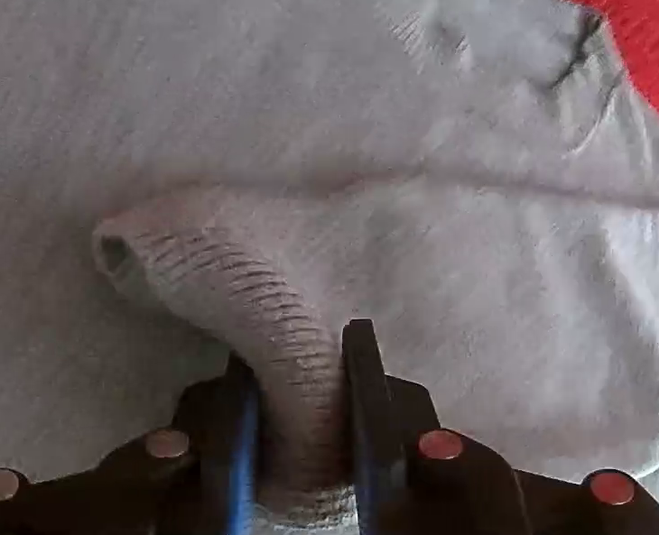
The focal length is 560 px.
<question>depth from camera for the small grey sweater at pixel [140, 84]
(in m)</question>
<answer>0.127</answer>
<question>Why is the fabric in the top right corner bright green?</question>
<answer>It's actually red, not green.</answer>
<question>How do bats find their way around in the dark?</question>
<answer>Many bats make high-pitched sounds and listen for the echoes.</answer>
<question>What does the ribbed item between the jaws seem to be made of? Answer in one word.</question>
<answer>Fabric</answer>
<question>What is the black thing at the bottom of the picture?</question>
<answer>A robot gripper</answer>
